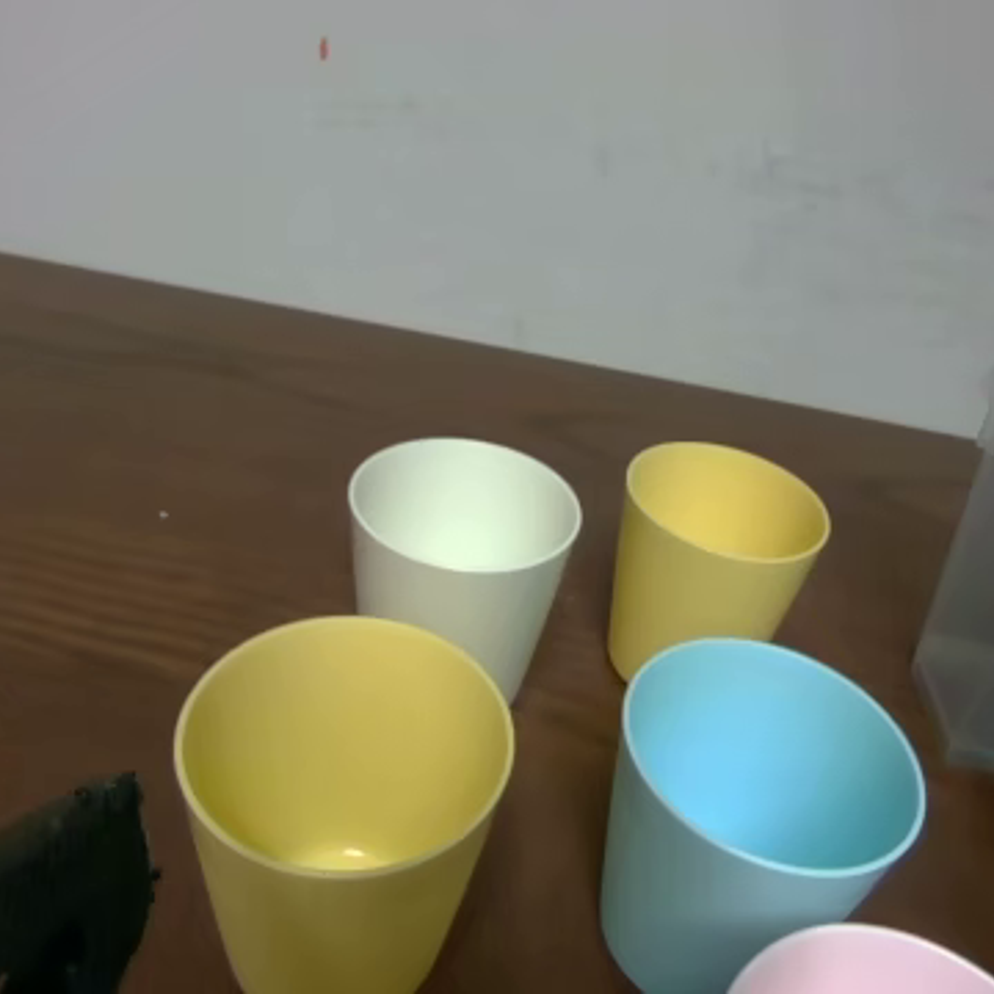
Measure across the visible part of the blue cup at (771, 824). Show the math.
Actual size ≈ 7.4 cm
Edges: (611, 806), (912, 841)
Size in pixels = √((912 − 611)² + (841 − 806)²) = 303 px
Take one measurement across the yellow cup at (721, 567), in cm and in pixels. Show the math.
Actual size ≈ 6.4 cm
Edges: (620, 555), (803, 578)
Size in pixels = √((803 − 620)² + (578 − 555)²) = 184 px
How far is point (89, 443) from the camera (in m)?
0.435
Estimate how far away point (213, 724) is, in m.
0.217
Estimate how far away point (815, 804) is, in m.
0.262
